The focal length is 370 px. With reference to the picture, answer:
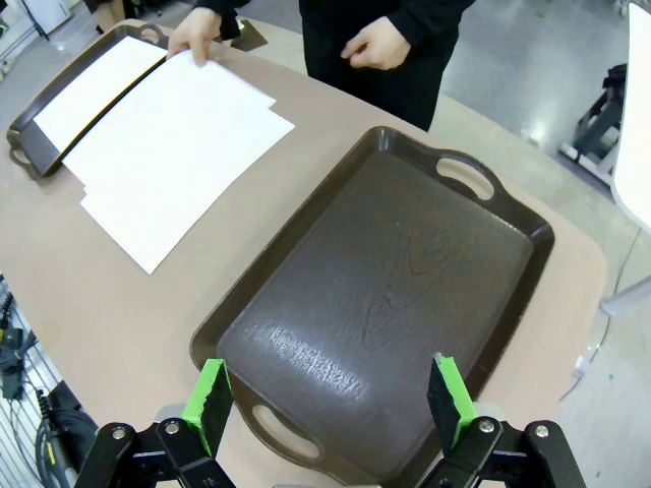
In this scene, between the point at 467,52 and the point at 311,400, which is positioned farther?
the point at 467,52

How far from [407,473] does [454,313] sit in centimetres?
16.5

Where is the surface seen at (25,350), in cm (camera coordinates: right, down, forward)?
(-43.8, 14.1, 41.8)

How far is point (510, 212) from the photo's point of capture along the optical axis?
38.5 cm

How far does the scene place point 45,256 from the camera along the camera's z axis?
1.420 feet

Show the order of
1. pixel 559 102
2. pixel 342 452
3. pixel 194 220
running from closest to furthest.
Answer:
pixel 342 452 → pixel 194 220 → pixel 559 102

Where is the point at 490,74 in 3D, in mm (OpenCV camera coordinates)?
(838, -882, 1520)

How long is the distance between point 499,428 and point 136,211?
1.546ft

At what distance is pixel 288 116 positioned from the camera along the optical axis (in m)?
0.47

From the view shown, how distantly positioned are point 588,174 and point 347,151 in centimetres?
140.6

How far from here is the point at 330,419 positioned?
326 millimetres

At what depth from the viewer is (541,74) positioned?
147.6 centimetres

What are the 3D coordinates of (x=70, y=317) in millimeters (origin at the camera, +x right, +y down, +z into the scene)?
(-314, 78, 394)

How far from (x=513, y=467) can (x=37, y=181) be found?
695 mm

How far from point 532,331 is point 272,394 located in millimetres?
281

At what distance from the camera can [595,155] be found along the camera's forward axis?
4.105 ft

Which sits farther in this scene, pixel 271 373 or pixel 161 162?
pixel 161 162

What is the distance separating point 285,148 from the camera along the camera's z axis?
0.45 m

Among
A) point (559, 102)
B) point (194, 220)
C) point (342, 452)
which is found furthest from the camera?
point (559, 102)

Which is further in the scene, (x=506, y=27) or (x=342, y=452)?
(x=506, y=27)

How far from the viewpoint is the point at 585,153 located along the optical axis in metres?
1.27

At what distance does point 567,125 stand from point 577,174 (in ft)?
0.88

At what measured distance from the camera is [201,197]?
43.8 centimetres
